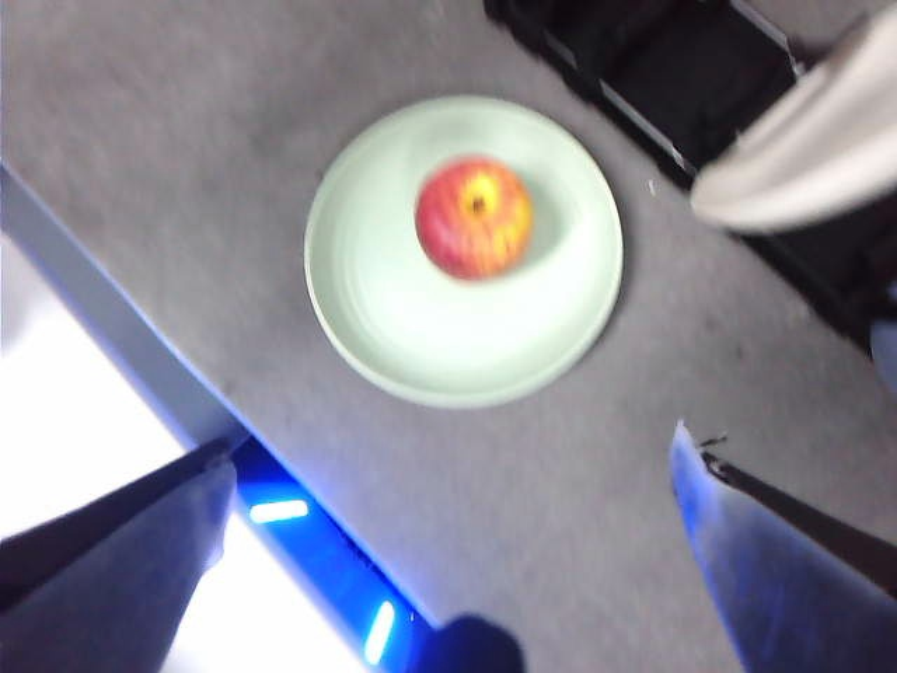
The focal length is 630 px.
Seen from the gripper's frame, the fingertips reach the apple seen at (474, 206) by moving 0.9cm right, 1.0cm up and 24.6cm forward.
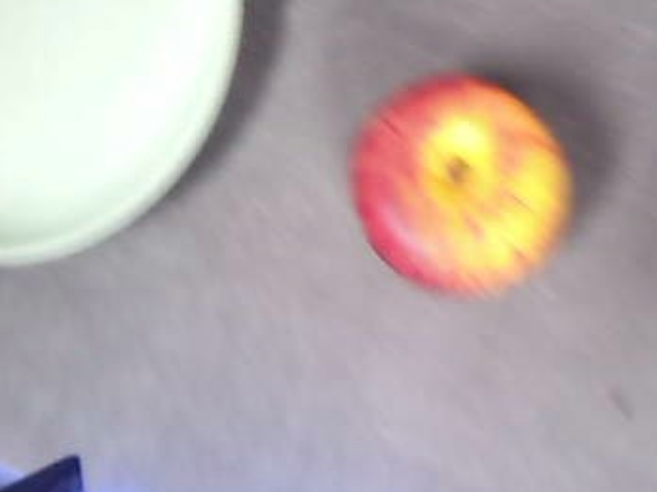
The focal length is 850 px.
Seen from the gripper's frame, the fingertips reach the apple seen at (460, 171) by moving 2.2cm right, 1.8cm up and 15.2cm forward.
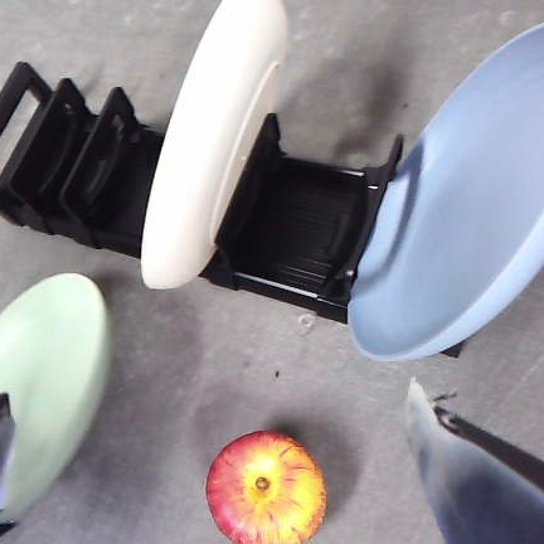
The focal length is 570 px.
Seen from the gripper's frame, the fingertips reach the apple seen at (266, 494) by moving 2.9cm right, 15.0cm down and 14.9cm forward.
